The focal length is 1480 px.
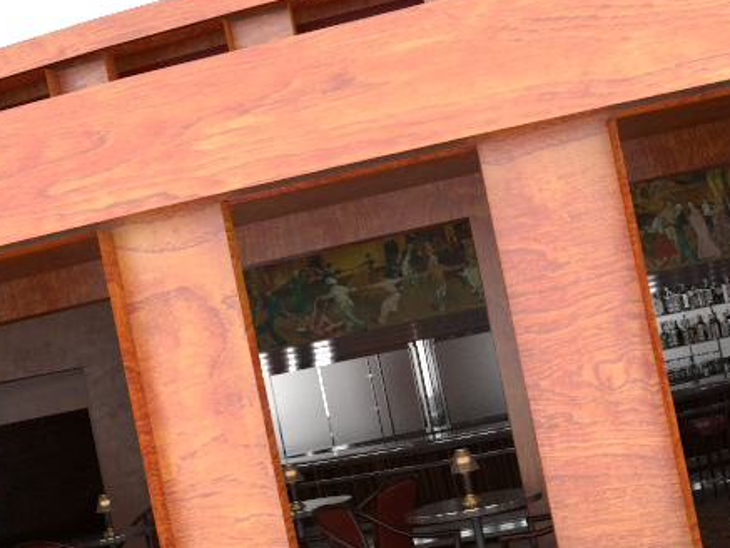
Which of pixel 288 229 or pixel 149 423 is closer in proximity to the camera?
pixel 149 423

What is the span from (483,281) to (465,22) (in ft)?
9.10

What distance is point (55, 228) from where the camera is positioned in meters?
4.83

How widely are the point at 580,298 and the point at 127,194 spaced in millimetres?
1499

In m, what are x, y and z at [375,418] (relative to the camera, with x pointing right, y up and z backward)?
(0.11, -1.65, -16.90)

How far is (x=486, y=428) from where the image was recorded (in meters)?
13.8

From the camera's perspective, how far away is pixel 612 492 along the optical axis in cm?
483

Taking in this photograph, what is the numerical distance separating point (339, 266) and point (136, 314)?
1182 centimetres

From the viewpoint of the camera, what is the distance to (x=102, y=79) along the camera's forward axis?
793 centimetres

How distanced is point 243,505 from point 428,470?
30.1ft

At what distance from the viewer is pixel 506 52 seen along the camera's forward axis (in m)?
4.70

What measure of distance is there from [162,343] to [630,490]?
1611mm

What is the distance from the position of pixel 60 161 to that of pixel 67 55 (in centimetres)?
310

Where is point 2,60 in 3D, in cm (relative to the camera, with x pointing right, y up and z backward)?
(-194, 114, -788)

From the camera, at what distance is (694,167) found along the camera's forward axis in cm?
737

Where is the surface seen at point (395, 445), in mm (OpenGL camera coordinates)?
(283, -1617, -13998)

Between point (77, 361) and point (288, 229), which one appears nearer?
point (288, 229)

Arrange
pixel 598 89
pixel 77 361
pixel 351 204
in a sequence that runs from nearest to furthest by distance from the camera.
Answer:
pixel 598 89
pixel 351 204
pixel 77 361

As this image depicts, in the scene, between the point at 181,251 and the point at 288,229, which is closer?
the point at 181,251

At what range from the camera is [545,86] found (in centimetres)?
469

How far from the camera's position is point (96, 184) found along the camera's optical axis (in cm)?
481

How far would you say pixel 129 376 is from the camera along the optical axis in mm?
4867

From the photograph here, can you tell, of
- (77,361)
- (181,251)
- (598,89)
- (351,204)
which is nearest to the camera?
(598,89)
